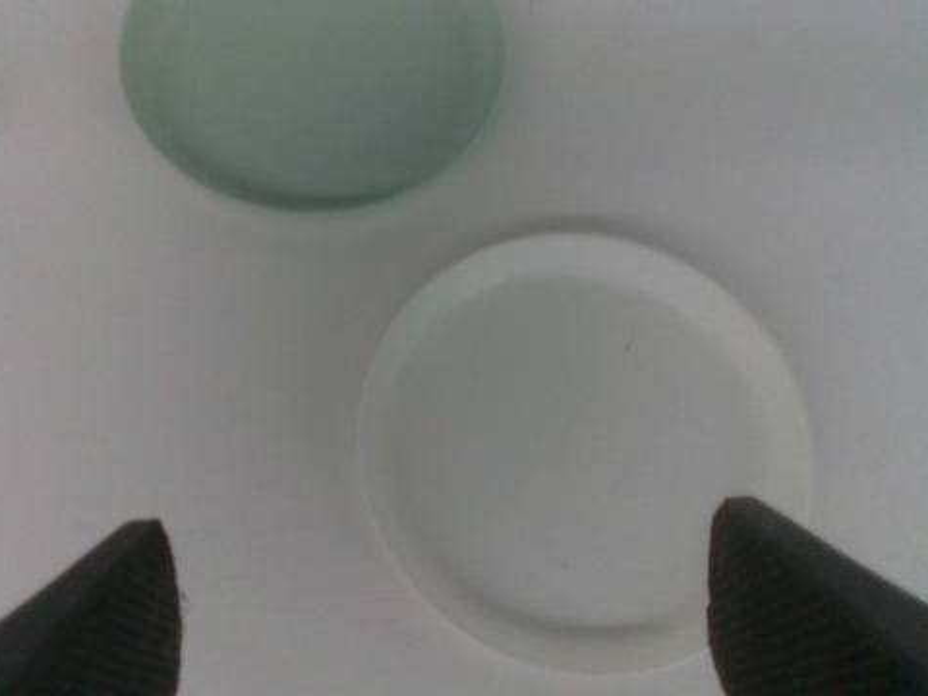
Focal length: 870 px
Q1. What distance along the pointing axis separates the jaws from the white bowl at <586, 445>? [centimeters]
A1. 24.4

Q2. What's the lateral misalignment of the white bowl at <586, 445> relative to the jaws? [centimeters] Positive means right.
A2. 6.9

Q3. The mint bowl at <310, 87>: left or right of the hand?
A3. left

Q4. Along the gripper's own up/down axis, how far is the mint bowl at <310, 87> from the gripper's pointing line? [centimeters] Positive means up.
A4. 3.7

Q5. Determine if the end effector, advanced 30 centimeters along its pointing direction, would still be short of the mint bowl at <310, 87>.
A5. Yes

